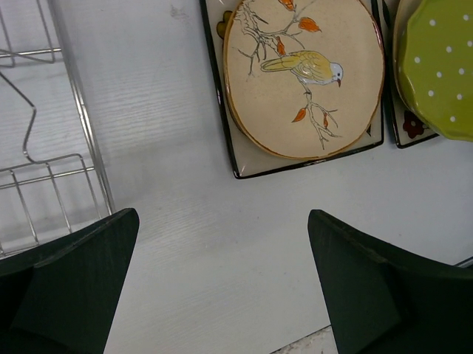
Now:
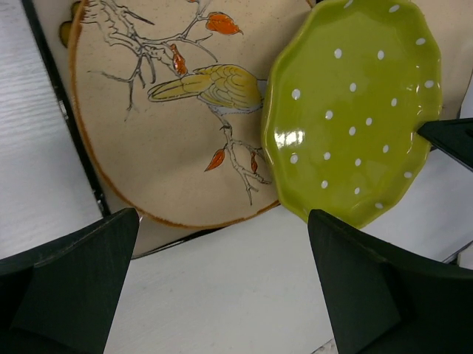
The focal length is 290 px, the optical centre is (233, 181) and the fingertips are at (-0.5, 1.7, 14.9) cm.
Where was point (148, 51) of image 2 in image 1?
[263, 40]
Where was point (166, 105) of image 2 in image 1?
[271, 74]
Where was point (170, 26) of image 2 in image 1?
[277, 25]
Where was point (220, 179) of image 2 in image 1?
[302, 129]
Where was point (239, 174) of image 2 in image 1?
[315, 127]
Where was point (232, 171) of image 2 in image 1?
[310, 125]
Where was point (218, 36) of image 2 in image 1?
[305, 32]
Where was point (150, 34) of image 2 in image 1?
[265, 29]
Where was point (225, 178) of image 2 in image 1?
[305, 129]
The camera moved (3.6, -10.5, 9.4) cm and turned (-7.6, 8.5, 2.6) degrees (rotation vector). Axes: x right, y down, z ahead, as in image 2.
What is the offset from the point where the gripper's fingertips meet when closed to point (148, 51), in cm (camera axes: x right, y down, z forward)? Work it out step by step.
Match in image 1: (263, 40)
Lens distortion: small
Corrected for the turn = (263, 40) rotated by (7.6, -8.5, -2.6) degrees = (213, -11)
Shift in x = 213 - 148 = 65 px
Pixels from centre = 213 - 233 = -20 px
Depth = (focal length · move right - pixels from centre · move ahead) / shift = (290 · 3.6 - (-20) · 9.4) / 65 = (1044 - (-188)) / 65 = 1232 / 65 = 19.0 cm
Right of the camera = (x - centre x) · depth / focal length = (148 - 233) · 19.0 / 290 = -5.6 cm
Down from the camera = (y - centre y) · depth / focal length = (51 - 181) · 19.0 / 290 = -8.5 cm
From the fingertips = (right, down, depth) - fingertips = (-5.6, -8.5, 19.0) - (-0.5, 1.7, 14.9) = (-5.1, -10.2, 4.1) cm
Would the fingertips close on that exact spot? no
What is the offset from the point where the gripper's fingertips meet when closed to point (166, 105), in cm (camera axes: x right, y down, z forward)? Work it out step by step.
Match in image 1: (271, 74)
Lens distortion: small
Corrected for the turn = (271, 74) rotated by (7.6, -8.5, -2.6) degrees = (223, 28)
Shift in y = 28 - 105 = -77 px
Pixels from centre = 28 - 181 = -153 px
Depth = (focal length · move down - pixels from centre · move ahead) / shift = (290 · (-10.5) - (-153) · 9.4) / (-77) = (-3045 - (-1438.2)) / (-77) = -1606.8 / (-77) = 20.9 cm
Right of the camera = (x - centre x) · depth / focal length = (166 - 233) · 20.9 / 290 = -4.8 cm
Down from the camera = (y - centre y) · depth / focal length = (105 - 181) · 20.9 / 290 = -5.5 cm
From the fingertips = (right, down, depth) - fingertips = (-4.8, -5.5, 20.9) - (-0.5, 1.7, 14.9) = (-4.3, -7.2, 6.0) cm
Would the fingertips close on that exact spot? no
